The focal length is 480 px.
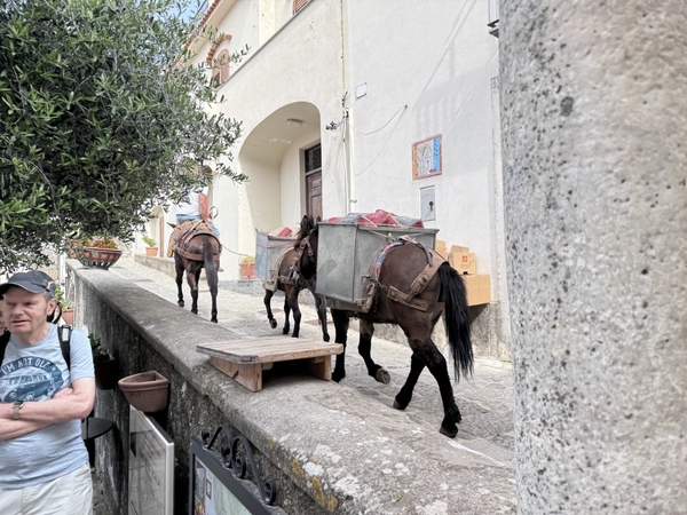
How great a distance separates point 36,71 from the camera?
2.42 metres

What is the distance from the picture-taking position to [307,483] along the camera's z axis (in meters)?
1.27

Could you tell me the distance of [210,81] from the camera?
12.2 feet

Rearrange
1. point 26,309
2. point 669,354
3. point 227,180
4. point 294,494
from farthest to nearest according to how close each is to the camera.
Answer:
point 227,180, point 26,309, point 294,494, point 669,354

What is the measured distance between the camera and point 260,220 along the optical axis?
13.8 m

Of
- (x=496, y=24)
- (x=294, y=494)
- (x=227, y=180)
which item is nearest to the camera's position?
(x=294, y=494)

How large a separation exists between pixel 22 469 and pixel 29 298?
2.57ft

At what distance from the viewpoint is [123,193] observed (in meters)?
3.00

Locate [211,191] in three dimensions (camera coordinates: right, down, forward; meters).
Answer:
(-4.35, -2.17, 15.88)

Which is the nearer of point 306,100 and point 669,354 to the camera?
point 669,354

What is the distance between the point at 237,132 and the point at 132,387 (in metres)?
2.04

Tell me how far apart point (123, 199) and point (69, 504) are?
65.4 inches

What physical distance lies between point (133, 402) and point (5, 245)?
3.51ft

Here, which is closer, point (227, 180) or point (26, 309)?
point (26, 309)

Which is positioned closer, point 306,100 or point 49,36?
point 49,36

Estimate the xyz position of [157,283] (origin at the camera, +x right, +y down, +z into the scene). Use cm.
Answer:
(-521, 72, 1351)

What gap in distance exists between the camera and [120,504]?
3527mm

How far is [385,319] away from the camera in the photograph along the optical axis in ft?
12.8

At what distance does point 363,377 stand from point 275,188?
32.3ft

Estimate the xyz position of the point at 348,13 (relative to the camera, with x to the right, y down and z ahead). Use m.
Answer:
(0.10, -4.56, 9.00)

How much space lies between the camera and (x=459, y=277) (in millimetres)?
3781

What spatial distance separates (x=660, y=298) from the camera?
22.8 inches

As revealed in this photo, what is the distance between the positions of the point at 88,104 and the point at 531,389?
9.32ft
